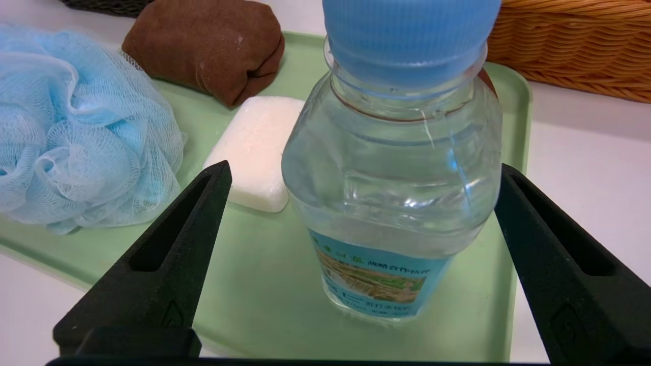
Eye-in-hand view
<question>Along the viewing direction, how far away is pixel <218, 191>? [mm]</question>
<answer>Looks like 107 mm.</answer>
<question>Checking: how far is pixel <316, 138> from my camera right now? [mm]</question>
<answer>About 86 mm.</answer>
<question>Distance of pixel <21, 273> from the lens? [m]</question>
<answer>Roughly 0.220 m from the viewpoint.</answer>
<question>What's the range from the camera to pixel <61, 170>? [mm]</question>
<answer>Looks like 167 mm.</answer>
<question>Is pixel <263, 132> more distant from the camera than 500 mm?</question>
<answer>No</answer>
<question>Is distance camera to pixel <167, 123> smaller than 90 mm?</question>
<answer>No</answer>
